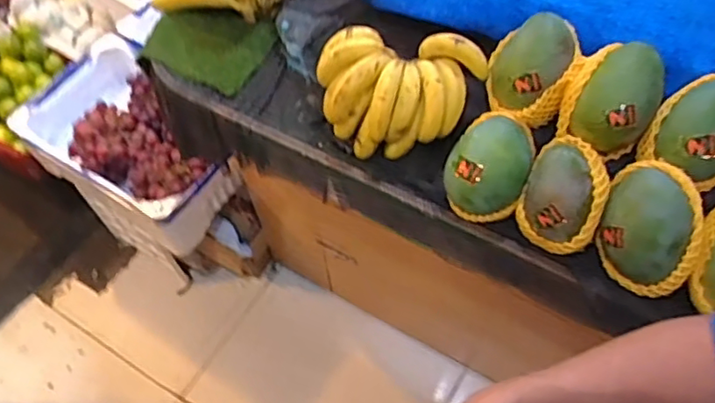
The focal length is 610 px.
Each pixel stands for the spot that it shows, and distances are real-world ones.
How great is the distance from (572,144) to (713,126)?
0.158 m

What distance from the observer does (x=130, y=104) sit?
1.455 meters

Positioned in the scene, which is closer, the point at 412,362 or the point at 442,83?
the point at 442,83

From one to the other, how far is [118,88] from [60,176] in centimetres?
26.4

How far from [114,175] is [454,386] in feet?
3.042

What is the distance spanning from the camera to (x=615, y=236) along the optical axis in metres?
0.743

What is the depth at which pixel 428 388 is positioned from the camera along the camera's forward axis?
147.6 cm

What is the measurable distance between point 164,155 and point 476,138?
78.5cm

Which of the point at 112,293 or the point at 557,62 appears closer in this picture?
the point at 557,62

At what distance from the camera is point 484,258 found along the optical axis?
2.814 feet

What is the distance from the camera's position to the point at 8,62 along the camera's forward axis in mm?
1618

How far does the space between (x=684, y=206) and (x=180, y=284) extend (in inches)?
51.16

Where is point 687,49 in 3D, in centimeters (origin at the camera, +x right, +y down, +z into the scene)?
(42.6, -19.6, 79.1)

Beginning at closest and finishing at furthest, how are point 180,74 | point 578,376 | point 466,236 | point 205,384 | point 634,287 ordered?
point 578,376, point 634,287, point 466,236, point 180,74, point 205,384

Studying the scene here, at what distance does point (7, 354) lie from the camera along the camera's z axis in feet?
5.093

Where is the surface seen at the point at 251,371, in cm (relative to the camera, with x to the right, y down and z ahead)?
(-26.5, 42.8, 153.9)

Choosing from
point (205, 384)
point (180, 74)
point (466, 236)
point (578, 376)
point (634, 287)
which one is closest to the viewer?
point (578, 376)

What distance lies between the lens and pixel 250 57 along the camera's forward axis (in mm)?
1005

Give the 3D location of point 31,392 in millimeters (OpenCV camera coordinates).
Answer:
(-795, 466, 1491)

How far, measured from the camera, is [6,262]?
64.30 inches

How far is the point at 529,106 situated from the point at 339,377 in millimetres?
983

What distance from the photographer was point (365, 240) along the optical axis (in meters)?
1.255

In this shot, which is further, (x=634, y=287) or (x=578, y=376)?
(x=634, y=287)
